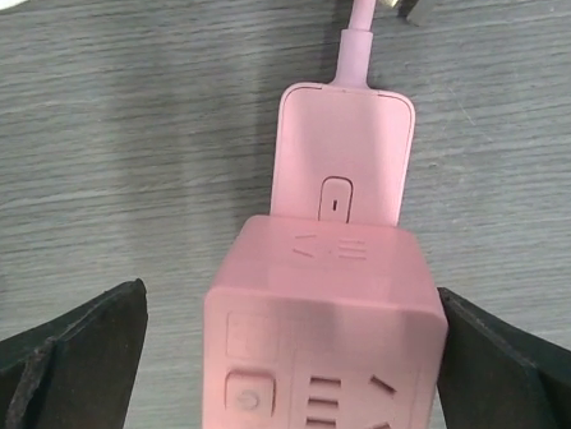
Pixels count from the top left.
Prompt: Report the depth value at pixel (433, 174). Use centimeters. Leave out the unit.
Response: 19.5

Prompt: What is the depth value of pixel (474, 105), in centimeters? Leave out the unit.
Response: 18.7

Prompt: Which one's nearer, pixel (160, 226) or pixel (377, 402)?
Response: pixel (377, 402)

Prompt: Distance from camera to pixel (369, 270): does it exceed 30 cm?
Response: No.

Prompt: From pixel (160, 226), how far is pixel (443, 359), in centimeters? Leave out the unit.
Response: 12.3

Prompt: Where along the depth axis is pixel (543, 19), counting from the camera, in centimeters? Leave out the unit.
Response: 17.8

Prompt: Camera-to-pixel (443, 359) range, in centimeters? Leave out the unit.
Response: 12.6

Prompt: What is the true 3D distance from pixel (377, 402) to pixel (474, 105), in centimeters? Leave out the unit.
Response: 12.1

